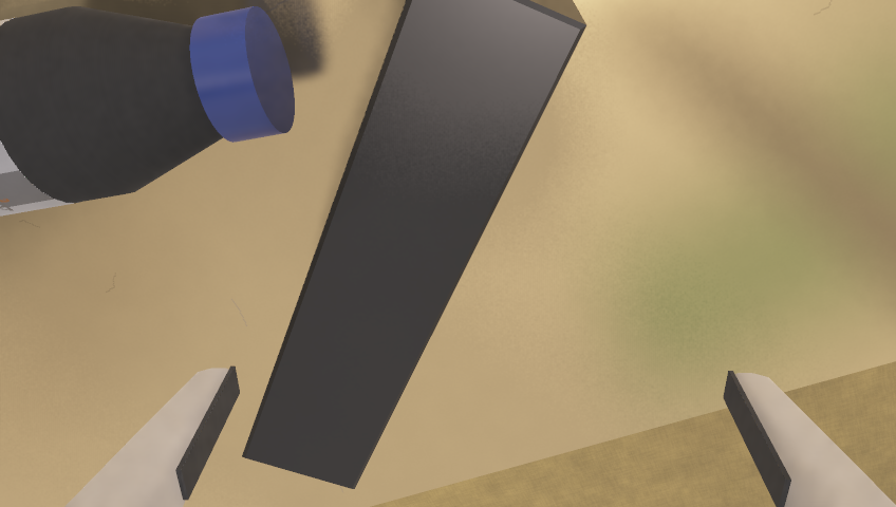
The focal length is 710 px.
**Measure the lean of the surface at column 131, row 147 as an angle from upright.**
62 degrees

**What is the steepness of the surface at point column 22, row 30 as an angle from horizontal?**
69 degrees

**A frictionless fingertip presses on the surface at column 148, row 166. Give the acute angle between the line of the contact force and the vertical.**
48 degrees

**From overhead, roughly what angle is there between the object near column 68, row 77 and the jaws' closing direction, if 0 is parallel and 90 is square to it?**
10 degrees

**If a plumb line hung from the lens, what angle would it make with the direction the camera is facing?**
32 degrees

